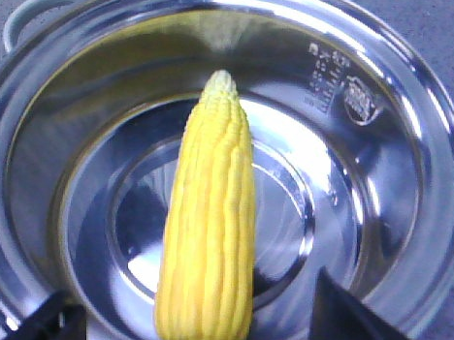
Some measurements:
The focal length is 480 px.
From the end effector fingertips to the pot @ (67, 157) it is 19.5 centimeters.
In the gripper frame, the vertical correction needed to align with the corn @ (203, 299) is 5.2 centimeters down.
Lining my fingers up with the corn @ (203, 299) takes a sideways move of 0.4 centimeters right.
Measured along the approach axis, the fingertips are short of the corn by 8.9 centimeters.
